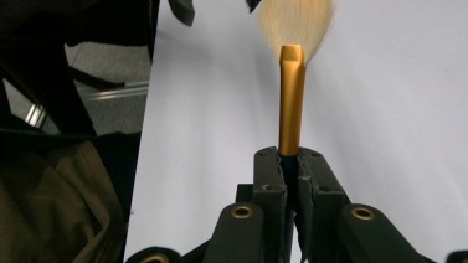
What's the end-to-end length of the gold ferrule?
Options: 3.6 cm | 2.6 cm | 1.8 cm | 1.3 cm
3.6 cm
